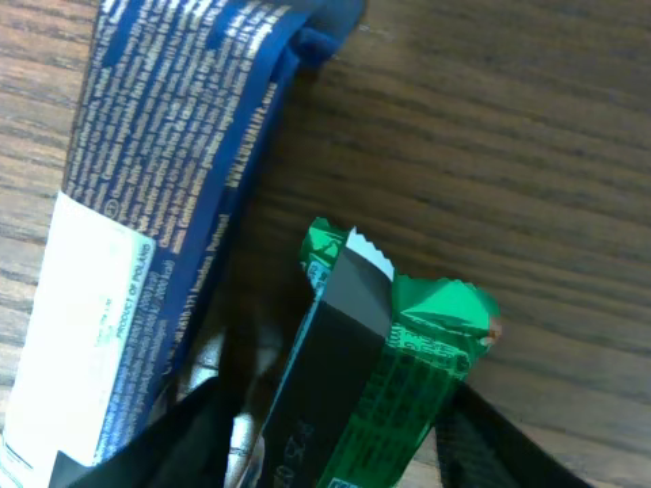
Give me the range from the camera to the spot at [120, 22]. 0.062 meters.
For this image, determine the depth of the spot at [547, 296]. 0.090 meters.
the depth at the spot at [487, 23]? 0.078 meters.
